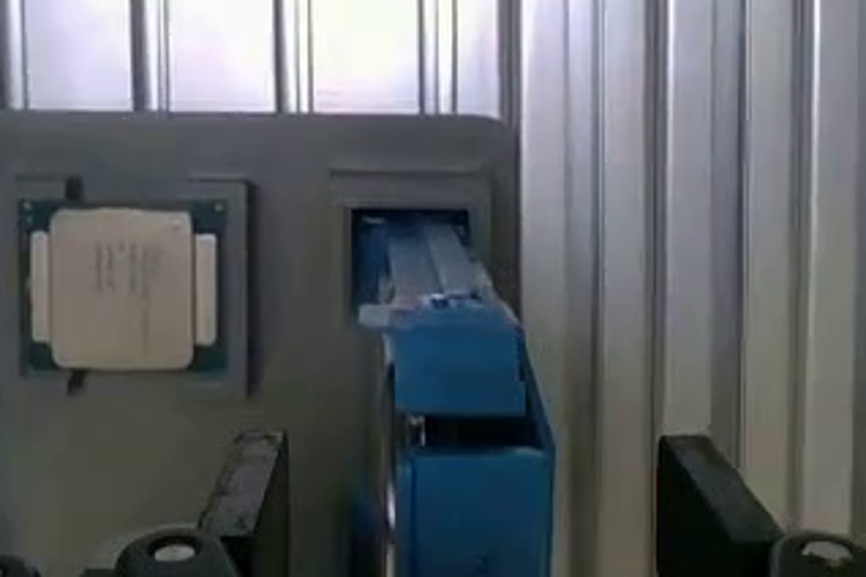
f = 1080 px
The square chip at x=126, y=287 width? 5.0 cm
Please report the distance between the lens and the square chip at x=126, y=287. 27.5 cm
